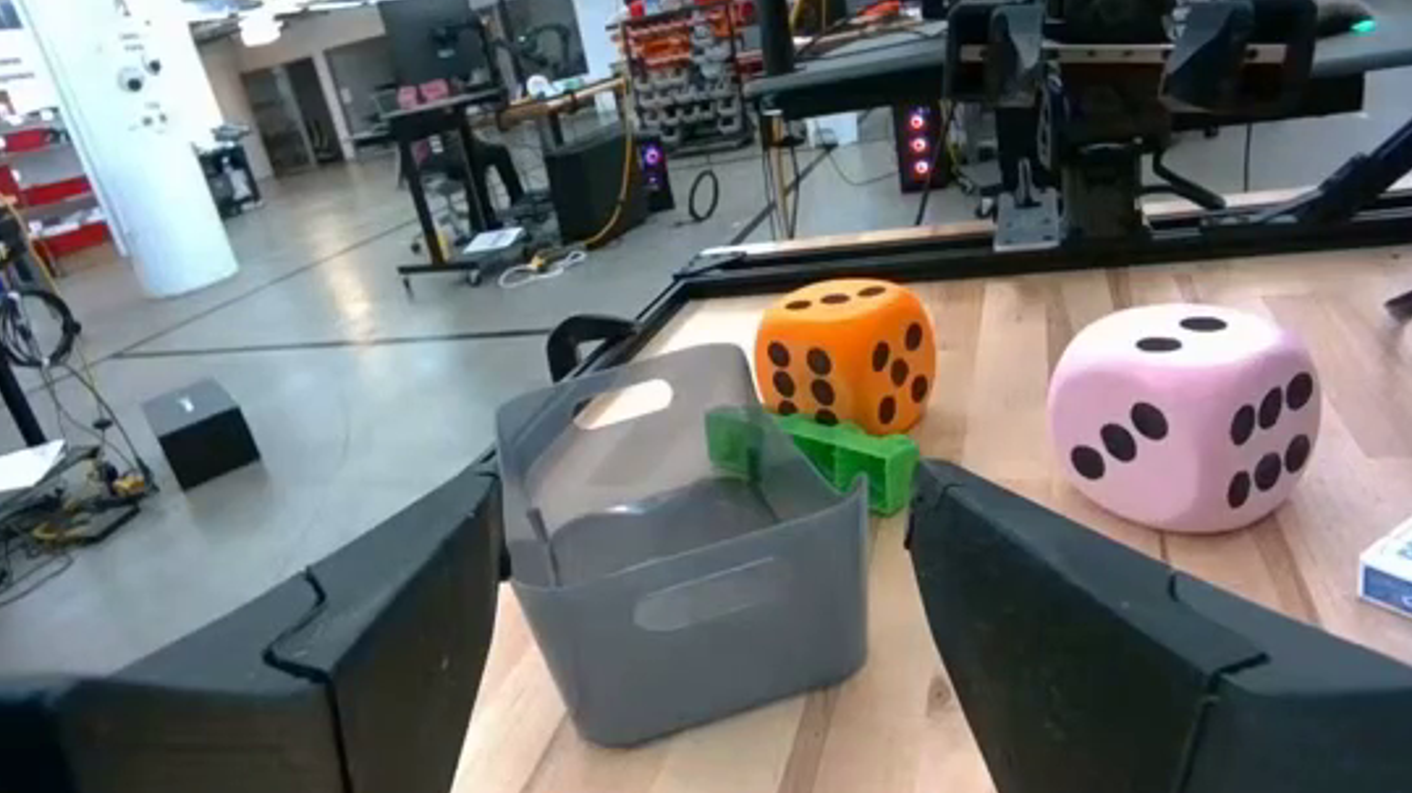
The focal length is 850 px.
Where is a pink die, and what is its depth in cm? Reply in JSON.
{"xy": [1182, 380], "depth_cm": 34.1}
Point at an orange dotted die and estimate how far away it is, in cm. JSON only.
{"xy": [844, 341], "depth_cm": 47.0}
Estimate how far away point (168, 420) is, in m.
3.116
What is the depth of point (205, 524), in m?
2.705
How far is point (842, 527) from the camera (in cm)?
30.5
